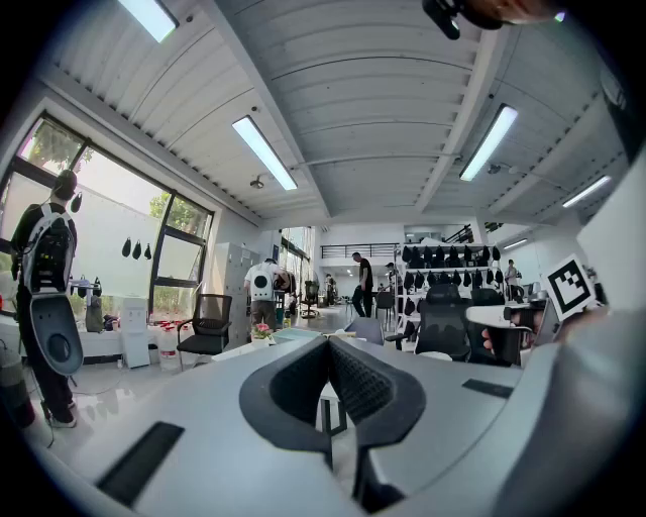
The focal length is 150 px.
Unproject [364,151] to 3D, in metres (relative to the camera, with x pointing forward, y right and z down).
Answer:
(1.746, 0.526, -1.459)

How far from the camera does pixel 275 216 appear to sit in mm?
3623

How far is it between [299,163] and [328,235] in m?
3.792

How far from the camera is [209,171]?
1918 mm

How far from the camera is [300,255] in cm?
519.6

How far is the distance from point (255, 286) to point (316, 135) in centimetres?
227.2

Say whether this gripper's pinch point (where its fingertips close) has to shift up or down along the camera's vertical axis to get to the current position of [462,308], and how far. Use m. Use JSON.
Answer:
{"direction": "down", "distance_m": 0.341}

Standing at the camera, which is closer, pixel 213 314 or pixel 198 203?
pixel 213 314

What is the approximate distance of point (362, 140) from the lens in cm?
157.3

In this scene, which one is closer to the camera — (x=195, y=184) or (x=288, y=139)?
(x=288, y=139)

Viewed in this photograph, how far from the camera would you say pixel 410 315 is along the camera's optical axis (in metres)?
2.141

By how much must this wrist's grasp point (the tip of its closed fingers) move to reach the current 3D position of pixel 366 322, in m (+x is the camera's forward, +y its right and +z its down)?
(1.389, 0.425, 0.586)

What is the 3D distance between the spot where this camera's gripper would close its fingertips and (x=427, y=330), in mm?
1553

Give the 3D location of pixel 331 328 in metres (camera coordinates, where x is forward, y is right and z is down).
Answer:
(3.212, 0.138, 1.491)

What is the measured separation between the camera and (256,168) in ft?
6.606

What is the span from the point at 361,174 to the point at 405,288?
191.9cm

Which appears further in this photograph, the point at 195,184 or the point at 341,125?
the point at 195,184

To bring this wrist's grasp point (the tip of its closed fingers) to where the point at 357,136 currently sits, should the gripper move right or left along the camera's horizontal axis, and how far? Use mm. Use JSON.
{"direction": "right", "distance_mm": 384}

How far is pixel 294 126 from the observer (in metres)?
1.369

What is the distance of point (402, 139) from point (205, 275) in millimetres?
3733

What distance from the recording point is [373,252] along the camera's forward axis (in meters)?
5.077

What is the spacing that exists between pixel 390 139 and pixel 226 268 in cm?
302.7

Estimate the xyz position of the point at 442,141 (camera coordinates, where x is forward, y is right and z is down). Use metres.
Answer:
(1.350, 1.487, -1.519)

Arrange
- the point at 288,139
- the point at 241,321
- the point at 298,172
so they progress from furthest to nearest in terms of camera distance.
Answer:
the point at 241,321 > the point at 298,172 > the point at 288,139

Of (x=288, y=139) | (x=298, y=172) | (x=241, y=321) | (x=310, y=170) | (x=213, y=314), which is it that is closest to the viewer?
(x=288, y=139)

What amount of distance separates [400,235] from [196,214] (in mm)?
5661

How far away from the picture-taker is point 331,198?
2.866 m
